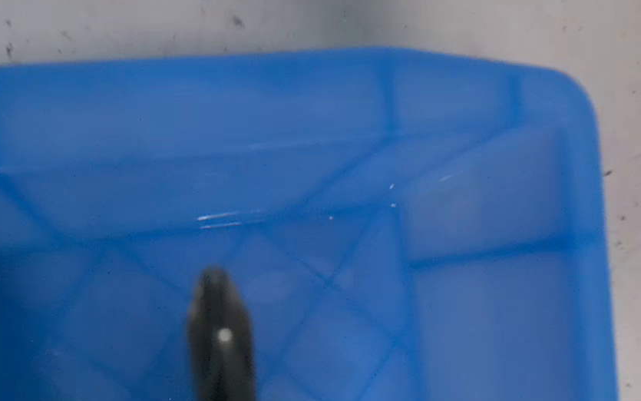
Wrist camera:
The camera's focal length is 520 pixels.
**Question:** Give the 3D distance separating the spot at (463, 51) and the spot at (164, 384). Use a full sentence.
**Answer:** From the spot at (463, 51) to the spot at (164, 384) it is 12.0 centimeters.

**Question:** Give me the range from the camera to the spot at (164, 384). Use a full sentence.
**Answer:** From where the picture was taken, the spot at (164, 384) is about 12.0 centimeters away.

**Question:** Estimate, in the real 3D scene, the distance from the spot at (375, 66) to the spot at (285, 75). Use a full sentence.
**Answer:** The segment joining the spot at (375, 66) and the spot at (285, 75) has a length of 1.4 centimeters.

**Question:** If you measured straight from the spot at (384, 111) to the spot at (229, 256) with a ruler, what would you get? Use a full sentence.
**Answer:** From the spot at (384, 111) to the spot at (229, 256) it is 6.2 centimeters.

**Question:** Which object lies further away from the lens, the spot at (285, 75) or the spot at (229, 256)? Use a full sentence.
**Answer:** Of the spot at (285, 75) and the spot at (229, 256), the one sitting further away is the spot at (229, 256).

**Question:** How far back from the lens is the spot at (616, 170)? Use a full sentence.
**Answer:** The spot at (616, 170) appears at a camera distance of 17.8 centimeters.

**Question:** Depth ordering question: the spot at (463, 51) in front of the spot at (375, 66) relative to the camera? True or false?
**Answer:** false

